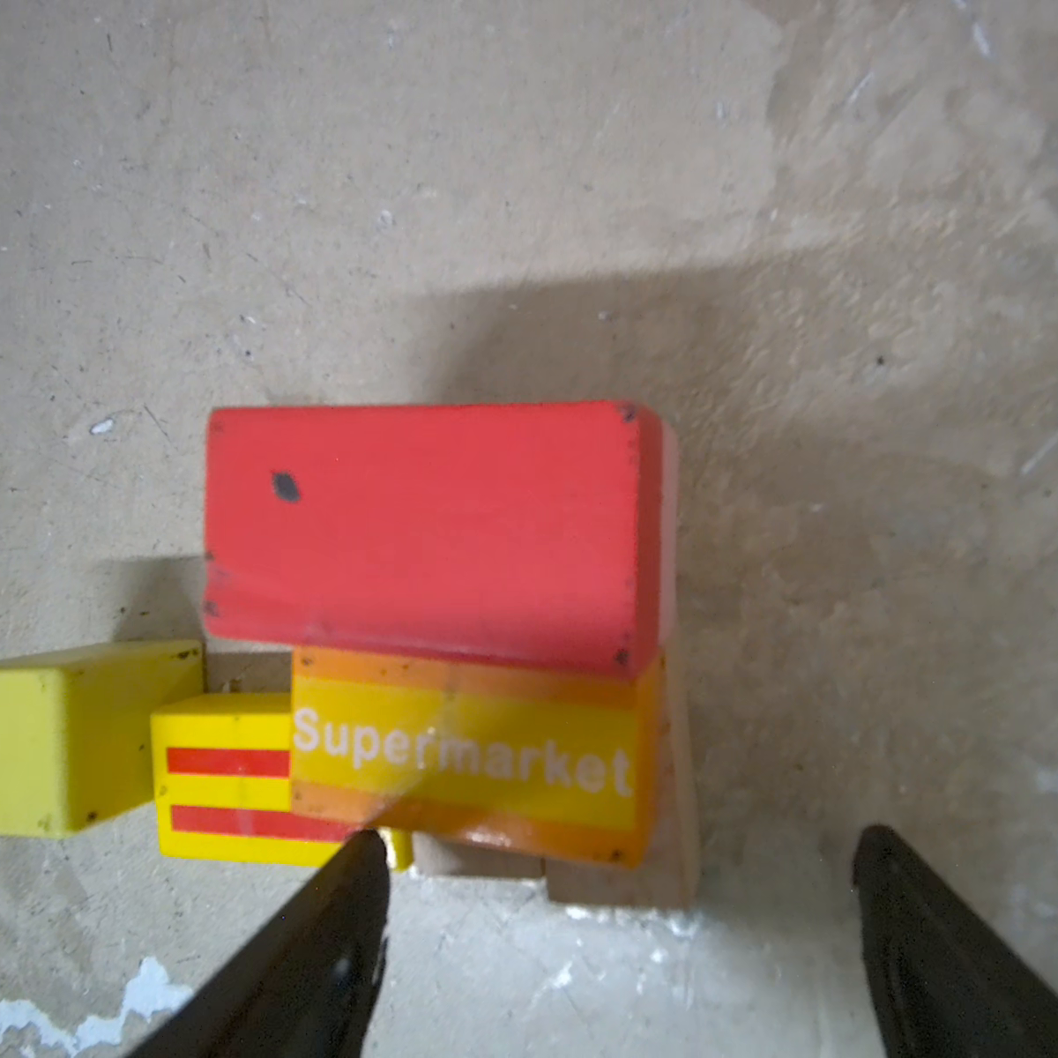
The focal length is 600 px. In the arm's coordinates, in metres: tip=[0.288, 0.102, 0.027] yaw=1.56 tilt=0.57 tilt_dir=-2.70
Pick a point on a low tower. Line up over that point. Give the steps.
Low tower: pixel (433, 532)
Going straight down, the gripper lands at: (613, 862)
Offset right in the image ≈ -0.014 m
Offset up in the image ≈ 0.050 m
Image right, in the arm's axes = (cos(yaw), sin(yaw)) = (cos(1.56), sin(1.56)) = (0.011, 1.000)
Image up, in the arm's axes = (-sin(yaw), cos(yaw)) = (-1.000, 0.011)
Move = offset right · image right + offset up · image up = -0.014 · (0.011, 1.000) + 0.050 · (-1.000, 0.011) = (-0.050, -0.013) m
Goal = tip + move = (0.288, 0.102) + (-0.050, -0.013) = (0.238, 0.089) m
Length of the move = √((-0.050)² + (-0.013)²) = 0.052 m
Lined up before moving (within 0.02 m)? 0.052 ≥ 0.02, so no
